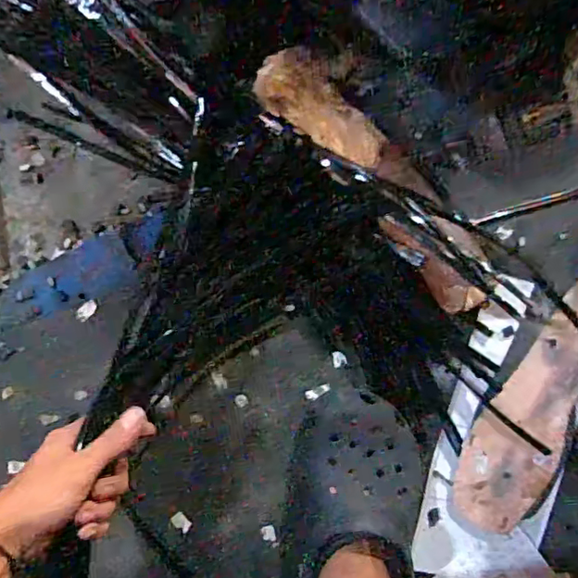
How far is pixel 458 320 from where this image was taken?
0.531 meters

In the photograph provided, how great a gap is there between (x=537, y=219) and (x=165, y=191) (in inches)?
13.51

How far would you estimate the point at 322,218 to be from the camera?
0.523m

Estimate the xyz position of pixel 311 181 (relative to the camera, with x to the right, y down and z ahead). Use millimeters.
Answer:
(19, -91, 518)

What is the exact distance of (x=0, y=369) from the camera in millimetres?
500

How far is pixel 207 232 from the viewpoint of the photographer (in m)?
0.520

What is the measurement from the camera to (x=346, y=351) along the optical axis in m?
0.531

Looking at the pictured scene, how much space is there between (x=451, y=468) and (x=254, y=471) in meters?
0.188

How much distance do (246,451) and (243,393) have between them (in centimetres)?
5.6

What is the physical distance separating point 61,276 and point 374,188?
0.957 feet

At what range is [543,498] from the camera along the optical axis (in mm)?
532

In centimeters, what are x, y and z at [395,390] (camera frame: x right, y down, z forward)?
(9.9, 9.8, 53.2)

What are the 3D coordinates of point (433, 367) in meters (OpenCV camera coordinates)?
(0.135, 0.075, 0.532)

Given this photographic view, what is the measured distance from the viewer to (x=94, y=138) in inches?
20.74

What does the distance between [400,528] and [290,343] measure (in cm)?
20.4

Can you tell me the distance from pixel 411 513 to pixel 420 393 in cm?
11.5

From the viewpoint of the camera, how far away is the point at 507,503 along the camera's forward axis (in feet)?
1.748

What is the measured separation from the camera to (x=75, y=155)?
0.528 metres
